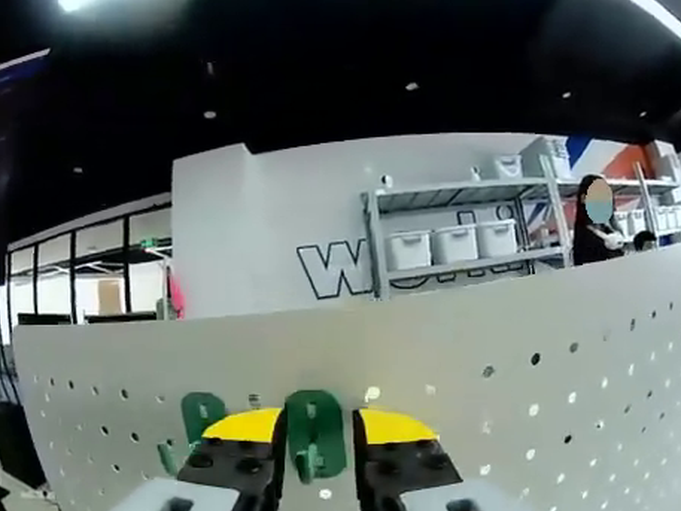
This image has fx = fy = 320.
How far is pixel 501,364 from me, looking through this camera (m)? about 0.120 m
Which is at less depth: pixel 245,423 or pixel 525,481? pixel 245,423
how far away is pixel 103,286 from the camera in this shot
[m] about 3.175 m
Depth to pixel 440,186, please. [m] about 2.189 m
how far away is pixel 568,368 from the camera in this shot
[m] about 0.117 m
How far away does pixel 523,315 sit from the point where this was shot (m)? about 0.122 m
